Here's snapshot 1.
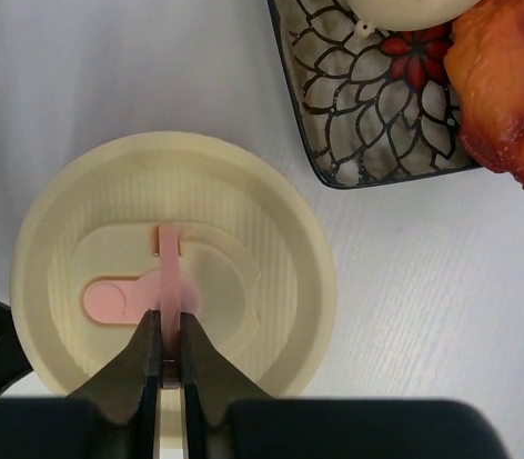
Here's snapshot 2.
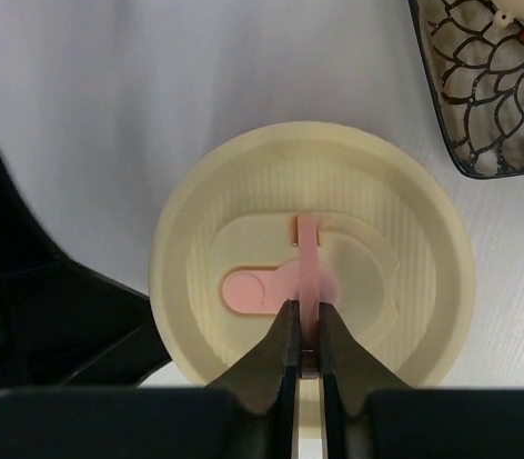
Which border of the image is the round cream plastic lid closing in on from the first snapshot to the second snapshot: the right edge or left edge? right edge
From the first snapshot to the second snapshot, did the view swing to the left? yes
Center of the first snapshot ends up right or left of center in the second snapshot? right
